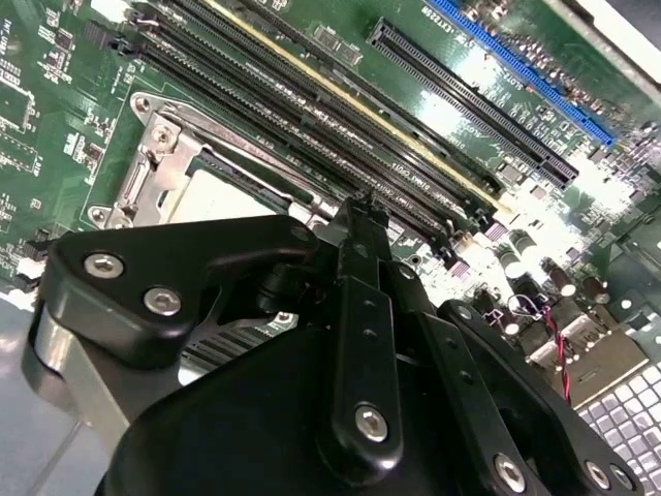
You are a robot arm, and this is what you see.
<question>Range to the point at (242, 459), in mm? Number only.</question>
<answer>57</answer>
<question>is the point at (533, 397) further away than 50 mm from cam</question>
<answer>Yes</answer>
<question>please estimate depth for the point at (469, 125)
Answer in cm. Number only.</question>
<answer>14.9</answer>
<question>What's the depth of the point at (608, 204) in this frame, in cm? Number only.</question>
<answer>16.2</answer>
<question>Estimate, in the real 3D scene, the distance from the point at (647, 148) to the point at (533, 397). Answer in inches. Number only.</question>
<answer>3.2</answer>
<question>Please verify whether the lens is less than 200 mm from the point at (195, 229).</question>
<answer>Yes</answer>
